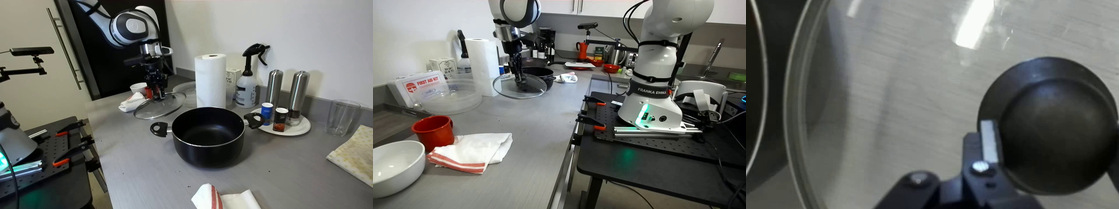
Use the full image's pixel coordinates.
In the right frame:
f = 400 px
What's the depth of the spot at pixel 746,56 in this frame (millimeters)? roughly 355 millimeters
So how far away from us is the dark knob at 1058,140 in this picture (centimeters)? roughly 14.7 centimeters
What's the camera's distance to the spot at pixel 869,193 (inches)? roughly 14.0 inches
